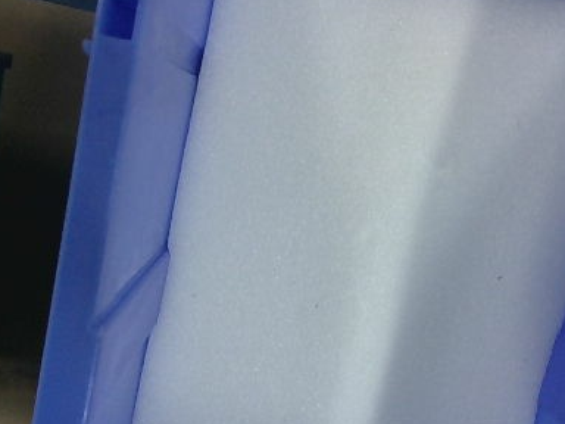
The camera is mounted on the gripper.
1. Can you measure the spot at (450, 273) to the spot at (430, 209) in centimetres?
2.9
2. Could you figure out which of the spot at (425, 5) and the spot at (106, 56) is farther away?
spot at (425, 5)
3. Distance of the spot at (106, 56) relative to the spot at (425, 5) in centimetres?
15.3
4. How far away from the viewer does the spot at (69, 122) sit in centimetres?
30.8
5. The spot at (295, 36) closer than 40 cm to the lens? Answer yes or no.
yes
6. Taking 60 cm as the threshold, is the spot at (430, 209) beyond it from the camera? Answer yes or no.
no
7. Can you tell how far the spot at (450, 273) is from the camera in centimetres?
29.1
